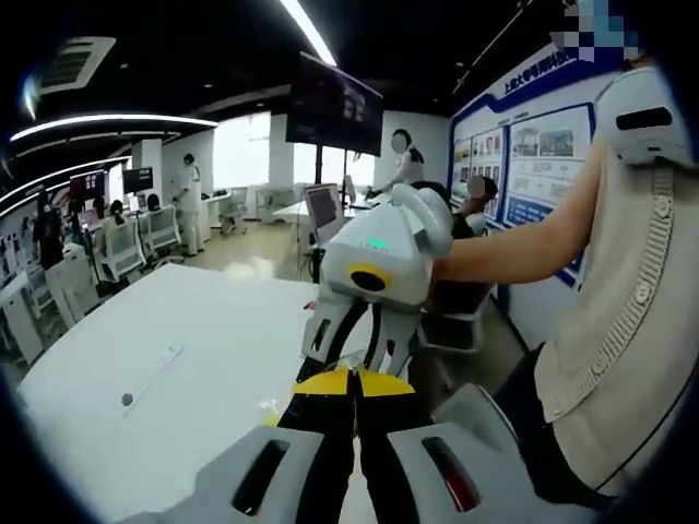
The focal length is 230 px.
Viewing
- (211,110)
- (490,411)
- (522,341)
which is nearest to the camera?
(490,411)

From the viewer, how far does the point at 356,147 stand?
94.5 centimetres

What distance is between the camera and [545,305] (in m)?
1.328

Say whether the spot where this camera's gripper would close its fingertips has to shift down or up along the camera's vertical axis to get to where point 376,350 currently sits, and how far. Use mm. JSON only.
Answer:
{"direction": "down", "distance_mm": 22}

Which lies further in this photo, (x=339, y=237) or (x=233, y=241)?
(x=233, y=241)

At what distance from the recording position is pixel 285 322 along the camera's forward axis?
634 mm

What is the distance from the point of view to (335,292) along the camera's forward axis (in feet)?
0.607

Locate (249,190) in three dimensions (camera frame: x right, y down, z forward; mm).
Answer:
(-2335, -1602, 4631)

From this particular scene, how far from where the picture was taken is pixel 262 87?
10.102ft

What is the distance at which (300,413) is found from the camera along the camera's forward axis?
0.068 m

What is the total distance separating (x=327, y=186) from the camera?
3.414 feet

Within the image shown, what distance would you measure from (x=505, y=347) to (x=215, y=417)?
2.014 meters

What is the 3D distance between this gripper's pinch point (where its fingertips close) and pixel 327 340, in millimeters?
63

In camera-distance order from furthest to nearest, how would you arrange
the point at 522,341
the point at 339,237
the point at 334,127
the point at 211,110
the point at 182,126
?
the point at 182,126
the point at 211,110
the point at 522,341
the point at 334,127
the point at 339,237

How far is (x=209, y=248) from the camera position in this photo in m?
3.417

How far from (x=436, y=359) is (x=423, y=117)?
4.508 metres

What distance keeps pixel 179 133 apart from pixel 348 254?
23.392ft

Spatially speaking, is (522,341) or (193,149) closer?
(522,341)

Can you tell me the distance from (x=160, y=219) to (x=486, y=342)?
391.5 centimetres

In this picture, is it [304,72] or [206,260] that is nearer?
[304,72]

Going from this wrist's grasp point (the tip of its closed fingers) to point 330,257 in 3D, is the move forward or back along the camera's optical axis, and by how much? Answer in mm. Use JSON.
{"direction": "forward", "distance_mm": 20}

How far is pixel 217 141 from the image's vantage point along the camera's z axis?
14.593 feet

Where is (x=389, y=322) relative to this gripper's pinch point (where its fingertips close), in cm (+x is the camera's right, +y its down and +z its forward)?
(3.1, -0.2, 5.7)

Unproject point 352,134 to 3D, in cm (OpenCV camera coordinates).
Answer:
(-0.8, -54.9, 89.2)

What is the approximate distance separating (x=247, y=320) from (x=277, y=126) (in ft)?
16.918

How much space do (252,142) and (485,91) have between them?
4.779 metres

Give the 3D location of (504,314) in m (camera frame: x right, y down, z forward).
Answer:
(1.541, 0.542, 1.977)
